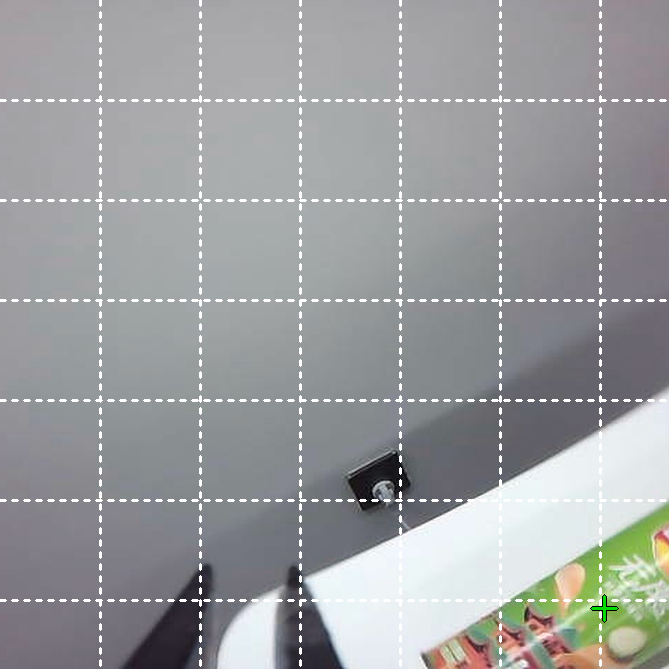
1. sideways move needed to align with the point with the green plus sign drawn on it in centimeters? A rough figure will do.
right 17
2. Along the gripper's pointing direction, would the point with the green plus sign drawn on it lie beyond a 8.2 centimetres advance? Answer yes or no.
yes
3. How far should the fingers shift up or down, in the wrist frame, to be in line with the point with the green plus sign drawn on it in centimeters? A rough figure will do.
down 23
